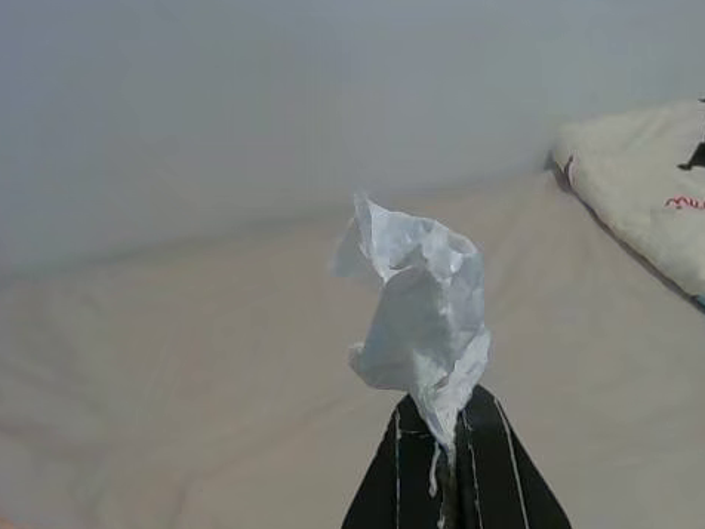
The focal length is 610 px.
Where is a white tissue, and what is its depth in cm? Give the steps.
Location: (424, 348)
Edges: (384, 387), (439, 224)
Apparent size = sqrt((439 - 384)^2 + (387 - 224)^2) = 172 px
True size ≈ 2.7 cm
Depth = focal length * true size / apparent size = 610 * 2.7 / 172 = 9.6 cm
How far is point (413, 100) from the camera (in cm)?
83.5
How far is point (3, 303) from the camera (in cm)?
79.4
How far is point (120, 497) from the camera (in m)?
0.546
